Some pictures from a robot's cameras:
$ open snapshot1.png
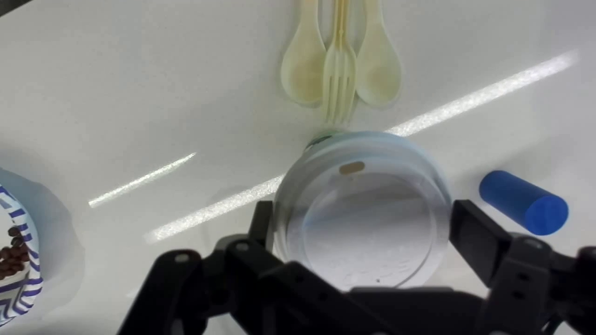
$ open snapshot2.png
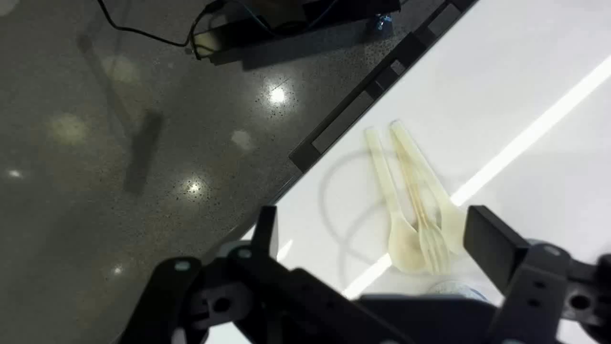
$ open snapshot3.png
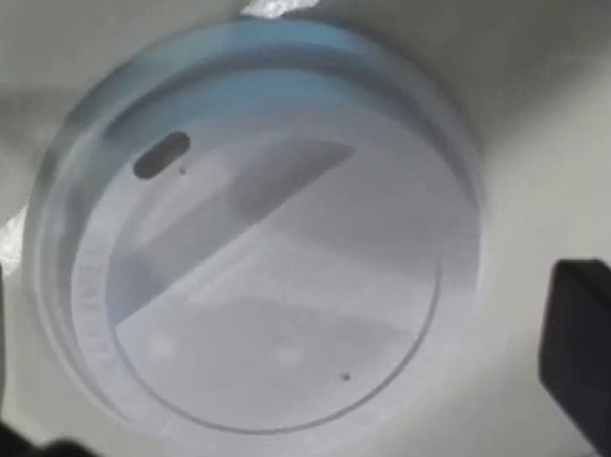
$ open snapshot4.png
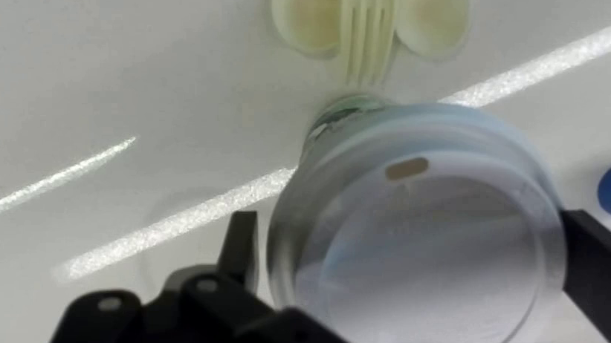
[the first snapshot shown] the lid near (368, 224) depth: 152 millimetres
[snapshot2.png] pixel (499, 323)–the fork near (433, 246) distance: 271 millimetres
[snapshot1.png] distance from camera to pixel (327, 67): 245 millimetres
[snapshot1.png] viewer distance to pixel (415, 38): 251 millimetres
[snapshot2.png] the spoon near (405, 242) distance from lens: 340 millimetres
